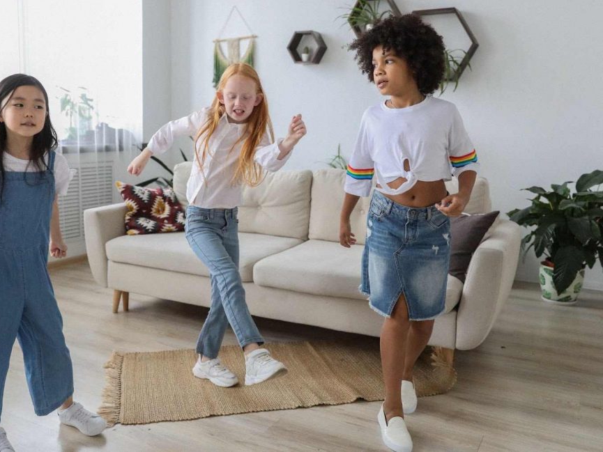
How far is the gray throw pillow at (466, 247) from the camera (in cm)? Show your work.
Opposite edges: (498, 210), (461, 281)
Real size ≈ 33.3 cm
Apparent size = √((498 − 461)² + (281 − 210)²) = 80 px
Focal length ≈ 630 px
Distance from the camera = focal length × real size ÷ apparent size = 630 × 33.3 ÷ 80 = 262.2 cm
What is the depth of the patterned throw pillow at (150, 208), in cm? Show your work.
Opposite edges: (124, 213), (185, 213)
Real size ≈ 33.1 cm
Apparent size = 185 − 124 = 61 px
Distance from the camera = focal length × real size ÷ apparent size = 630 × 33.1 ÷ 61 = 341.9 cm
